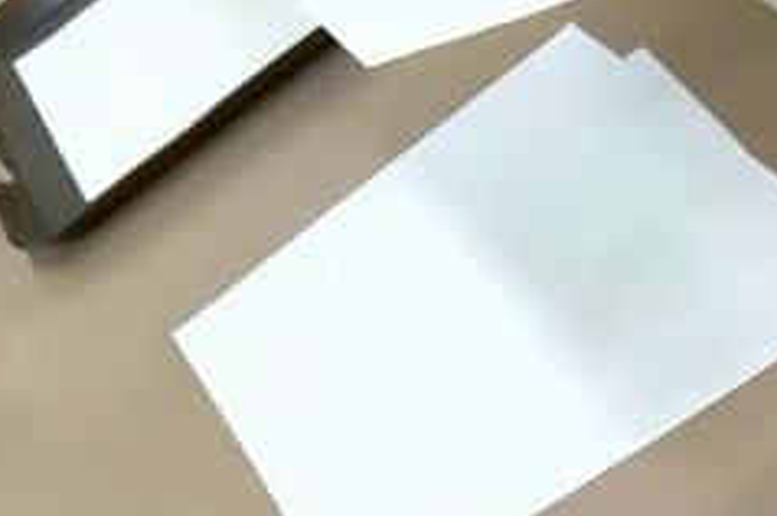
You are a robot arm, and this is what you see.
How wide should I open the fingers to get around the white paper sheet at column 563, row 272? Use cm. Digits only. 29.5
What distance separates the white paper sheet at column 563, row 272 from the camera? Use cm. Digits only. 58.7
